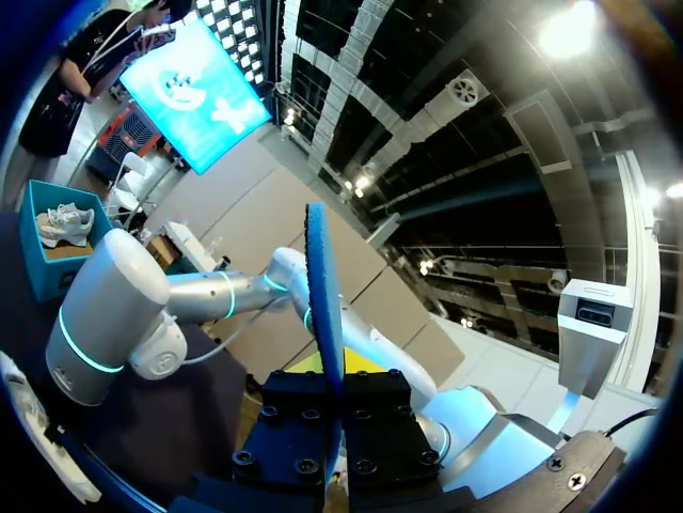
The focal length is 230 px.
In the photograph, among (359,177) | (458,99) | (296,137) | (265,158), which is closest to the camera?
(265,158)

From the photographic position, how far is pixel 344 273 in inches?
82.96

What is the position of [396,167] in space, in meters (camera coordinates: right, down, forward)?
(1.575, -2.614, 5.746)

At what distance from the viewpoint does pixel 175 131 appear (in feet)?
3.091

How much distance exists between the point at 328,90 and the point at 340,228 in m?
4.978

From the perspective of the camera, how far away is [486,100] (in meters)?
2.626

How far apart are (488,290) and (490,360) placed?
4839 millimetres

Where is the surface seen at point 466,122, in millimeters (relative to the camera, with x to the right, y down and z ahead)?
(2505, -2739, 3300)

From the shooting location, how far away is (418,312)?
7.256ft

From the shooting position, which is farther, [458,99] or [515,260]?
[515,260]

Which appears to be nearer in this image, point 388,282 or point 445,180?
point 388,282

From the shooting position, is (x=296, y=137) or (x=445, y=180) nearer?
(x=445, y=180)

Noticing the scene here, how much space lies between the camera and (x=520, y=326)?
208.43 inches

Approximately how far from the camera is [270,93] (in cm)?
608.6

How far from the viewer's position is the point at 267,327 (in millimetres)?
2009

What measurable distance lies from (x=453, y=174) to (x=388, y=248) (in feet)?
12.883

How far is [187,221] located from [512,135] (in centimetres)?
518.8

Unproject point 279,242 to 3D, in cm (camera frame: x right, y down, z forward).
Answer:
(-58.0, -18.7, 210.8)

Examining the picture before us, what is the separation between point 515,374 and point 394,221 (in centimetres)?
589.7

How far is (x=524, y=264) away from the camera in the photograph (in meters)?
4.217

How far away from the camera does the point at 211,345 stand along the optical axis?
82.3cm

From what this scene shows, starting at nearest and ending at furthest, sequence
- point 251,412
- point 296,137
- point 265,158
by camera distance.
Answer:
point 251,412 < point 265,158 < point 296,137

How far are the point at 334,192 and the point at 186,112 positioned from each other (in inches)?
297.06
